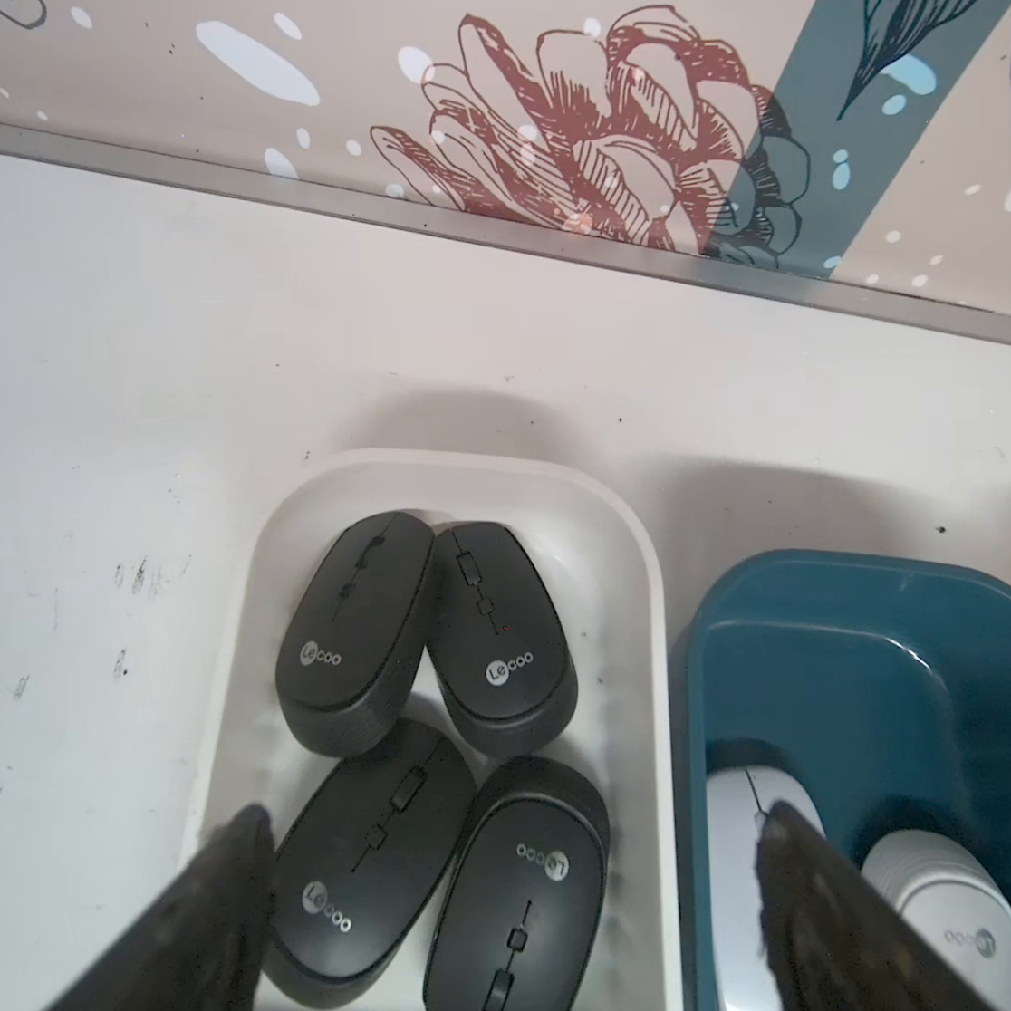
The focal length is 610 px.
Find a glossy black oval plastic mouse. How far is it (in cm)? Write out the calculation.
Position in the image: (500, 649)
Edge pixels: (432, 657), (558, 619)
Span in pixels = sqrt((558 - 432)**2 + (657 - 619)**2) = 132 px
Actual span ~ 5.6 cm
Depth = focal length * actual span / span in pixels = 610 * 5.6 / 132 = 25.9 cm
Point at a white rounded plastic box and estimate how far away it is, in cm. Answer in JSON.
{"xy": [579, 529], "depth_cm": 27.1}
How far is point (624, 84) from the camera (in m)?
0.328
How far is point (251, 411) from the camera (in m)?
0.323
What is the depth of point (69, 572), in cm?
28.6
